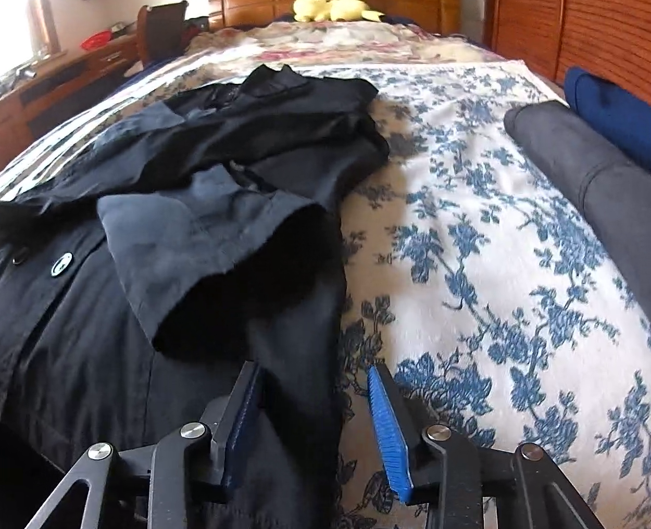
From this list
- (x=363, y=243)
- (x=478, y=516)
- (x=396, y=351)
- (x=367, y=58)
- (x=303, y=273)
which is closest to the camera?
(x=478, y=516)

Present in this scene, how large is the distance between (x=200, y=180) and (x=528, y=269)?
257 millimetres

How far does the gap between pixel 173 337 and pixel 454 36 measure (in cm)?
185.3

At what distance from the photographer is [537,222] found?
0.695 feet

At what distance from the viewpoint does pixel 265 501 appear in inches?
3.68

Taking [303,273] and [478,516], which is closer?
[478,516]

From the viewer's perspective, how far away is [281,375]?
0.406 feet

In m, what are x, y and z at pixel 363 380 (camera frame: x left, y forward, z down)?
(-0.016, 0.127, 0.048)

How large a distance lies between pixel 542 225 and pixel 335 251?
171mm

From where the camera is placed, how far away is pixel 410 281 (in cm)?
16.8

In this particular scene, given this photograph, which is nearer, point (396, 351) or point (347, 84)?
point (396, 351)

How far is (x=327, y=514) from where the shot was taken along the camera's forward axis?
0.090 meters

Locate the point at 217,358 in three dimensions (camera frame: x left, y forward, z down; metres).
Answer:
(0.047, 0.131, 0.041)

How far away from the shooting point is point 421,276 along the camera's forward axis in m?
0.171

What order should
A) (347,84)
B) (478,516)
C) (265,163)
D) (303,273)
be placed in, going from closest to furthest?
(478,516), (303,273), (265,163), (347,84)

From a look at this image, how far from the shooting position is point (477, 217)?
222 millimetres

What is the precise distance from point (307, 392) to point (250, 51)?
1289mm

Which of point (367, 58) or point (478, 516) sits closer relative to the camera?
point (478, 516)

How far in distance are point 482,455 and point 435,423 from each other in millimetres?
17

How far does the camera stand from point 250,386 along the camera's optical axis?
98 millimetres

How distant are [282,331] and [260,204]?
83 millimetres

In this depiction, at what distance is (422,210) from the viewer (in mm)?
227

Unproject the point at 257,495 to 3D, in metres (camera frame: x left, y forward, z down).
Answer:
(0.025, 0.095, 0.086)
